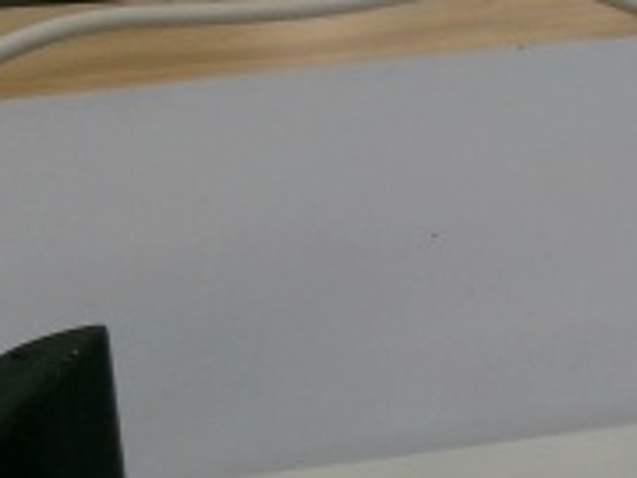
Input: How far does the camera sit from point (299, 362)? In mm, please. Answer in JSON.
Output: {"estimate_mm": 173}
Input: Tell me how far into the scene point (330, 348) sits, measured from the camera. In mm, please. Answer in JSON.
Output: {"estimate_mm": 177}
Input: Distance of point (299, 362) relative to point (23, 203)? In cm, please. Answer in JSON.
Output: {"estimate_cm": 8.6}
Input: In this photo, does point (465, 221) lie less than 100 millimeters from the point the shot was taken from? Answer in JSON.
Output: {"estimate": false}
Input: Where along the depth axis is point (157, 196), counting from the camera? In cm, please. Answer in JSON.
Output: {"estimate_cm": 21.1}
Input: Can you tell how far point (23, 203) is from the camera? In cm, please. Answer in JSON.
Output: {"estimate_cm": 20.4}
